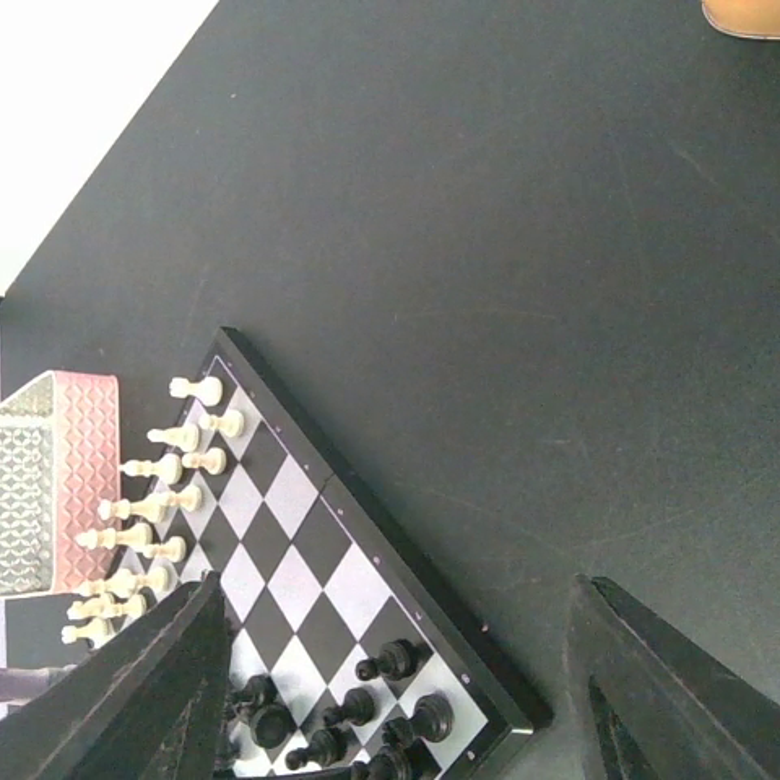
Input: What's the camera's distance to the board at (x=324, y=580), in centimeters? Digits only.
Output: 30.7
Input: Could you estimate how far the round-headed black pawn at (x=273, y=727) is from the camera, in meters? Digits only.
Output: 0.308
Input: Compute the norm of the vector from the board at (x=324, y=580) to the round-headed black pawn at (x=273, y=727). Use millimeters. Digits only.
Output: 76
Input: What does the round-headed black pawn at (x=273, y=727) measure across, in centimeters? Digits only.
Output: 2.0
